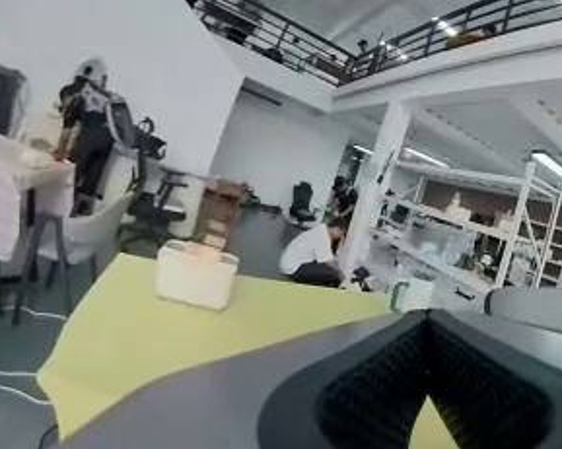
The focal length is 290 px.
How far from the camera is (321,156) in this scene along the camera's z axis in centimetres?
707.7

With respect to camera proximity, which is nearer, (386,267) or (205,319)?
(205,319)

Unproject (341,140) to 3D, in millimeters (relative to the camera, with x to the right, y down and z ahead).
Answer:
(1390, -2047, 7063)

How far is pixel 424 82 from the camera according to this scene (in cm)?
278.5

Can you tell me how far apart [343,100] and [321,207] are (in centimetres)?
302.6

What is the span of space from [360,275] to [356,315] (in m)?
1.43

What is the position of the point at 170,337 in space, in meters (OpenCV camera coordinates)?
(-0.272, 0.265, 0.755)

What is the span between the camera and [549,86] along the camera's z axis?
4.492ft

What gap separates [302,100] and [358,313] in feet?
16.57

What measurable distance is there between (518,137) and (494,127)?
1.433 ft

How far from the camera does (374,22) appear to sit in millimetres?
6675

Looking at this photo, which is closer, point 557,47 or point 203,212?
point 557,47

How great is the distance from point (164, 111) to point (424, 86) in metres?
3.14

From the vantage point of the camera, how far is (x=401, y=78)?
3194 millimetres

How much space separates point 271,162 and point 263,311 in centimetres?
608.0

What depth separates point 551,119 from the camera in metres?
2.12

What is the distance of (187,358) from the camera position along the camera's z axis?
0.70 meters

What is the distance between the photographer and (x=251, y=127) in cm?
649.0

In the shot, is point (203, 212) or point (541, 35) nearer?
point (541, 35)

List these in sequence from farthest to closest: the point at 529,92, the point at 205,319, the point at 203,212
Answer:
1. the point at 203,212
2. the point at 529,92
3. the point at 205,319

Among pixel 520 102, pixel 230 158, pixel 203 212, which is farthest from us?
pixel 230 158

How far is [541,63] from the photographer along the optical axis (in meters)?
1.34

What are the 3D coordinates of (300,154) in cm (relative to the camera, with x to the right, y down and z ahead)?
(39.7, -161.0, 693.9)
